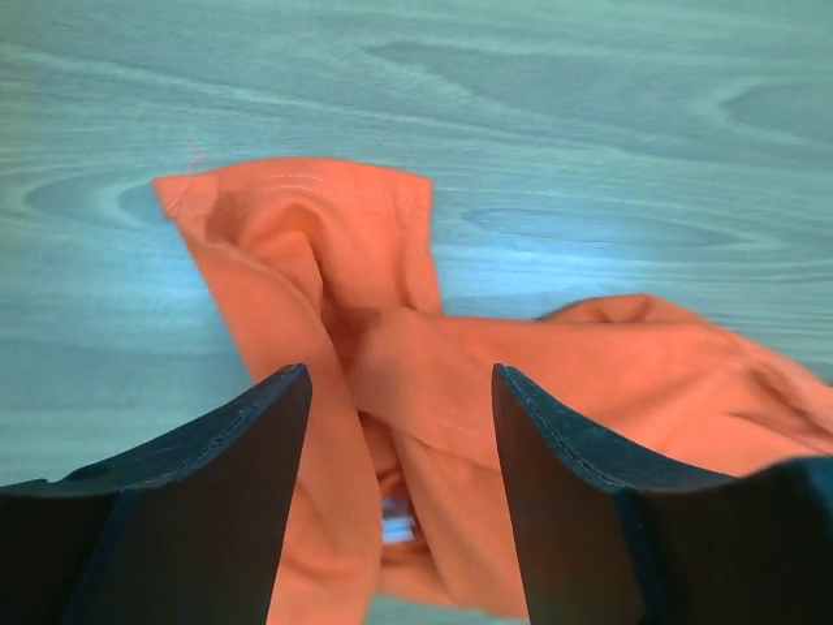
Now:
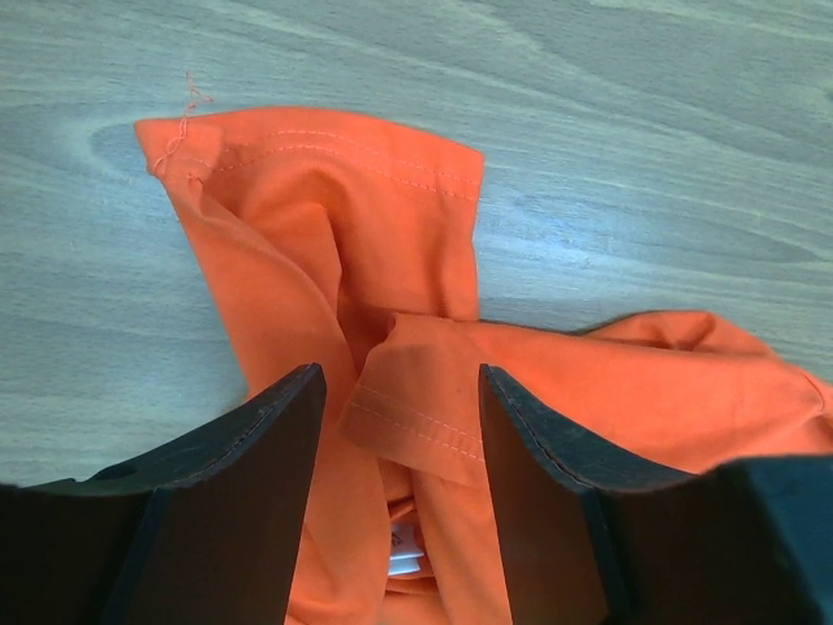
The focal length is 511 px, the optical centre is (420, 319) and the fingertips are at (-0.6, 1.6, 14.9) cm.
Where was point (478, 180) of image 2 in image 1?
[429, 201]
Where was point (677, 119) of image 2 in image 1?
[593, 136]
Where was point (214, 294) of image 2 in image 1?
[221, 312]
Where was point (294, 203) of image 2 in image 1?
[280, 232]
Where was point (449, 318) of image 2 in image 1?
[419, 314]
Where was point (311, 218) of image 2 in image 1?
[295, 242]
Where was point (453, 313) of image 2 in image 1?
[419, 309]
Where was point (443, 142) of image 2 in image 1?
[397, 174]
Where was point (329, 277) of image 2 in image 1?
[313, 288]
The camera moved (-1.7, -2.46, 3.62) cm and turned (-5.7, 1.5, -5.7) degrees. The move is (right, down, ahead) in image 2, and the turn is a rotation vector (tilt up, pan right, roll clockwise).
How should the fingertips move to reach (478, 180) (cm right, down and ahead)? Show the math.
In image 1: (429, 201)
Lens distortion: small
Corrected for the turn = (429, 201) rotated by (5.7, -1.5, 5.7) degrees = (430, 147)
Shift in x = 430 - 478 = -48 px
Pixels from centre = 430 - 420 = 10 px
Depth = (focal length * move right - pixels from centre * move ahead) / shift = (511 * (-1.7) - 10 * 3.62) / (-48) = (-868.7 - 36.2) / (-48) = -904.9 / (-48) = 18.9 cm
Right of the camera = (x - centre x) * depth / focal length = (478 - 420) * 18.9 / 511 = 2.1 cm
Down from the camera = (y - centre y) * depth / focal length = (180 - 319) * 18.9 / 511 = -5.1 cm
From the fingertips = (right, down, depth) - fingertips = (2.1, -5.1, 18.9) - (-0.6, 1.6, 14.9) = (2.7, -6.7, 4.0) cm
Is that point where the fingertips would close? no
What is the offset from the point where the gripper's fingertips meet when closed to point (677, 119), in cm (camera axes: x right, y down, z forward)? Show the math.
In image 1: (593, 136)
Lens distortion: small
Corrected for the turn = (593, 136) rotated by (5.7, -1.5, 5.7) degrees = (605, 97)
Shift in x = 605 - 677 = -72 px
Pixels from centre = 605 - 420 = 185 px
Depth = (focal length * move right - pixels from centre * move ahead) / shift = (511 * (-1.7) - 185 * 3.62) / (-72) = (-868.7 - 669.7) / (-72) = -1538.4 / (-72) = 21.4 cm
Right of the camera: about 10.9 cm
Down from the camera: about -8.5 cm
From the fingertips = (right, down, depth) - fingertips = (10.9, -8.5, 21.4) - (-0.6, 1.6, 14.9) = (11.5, -10.1, 6.5) cm
Is that point where the fingertips would close? no
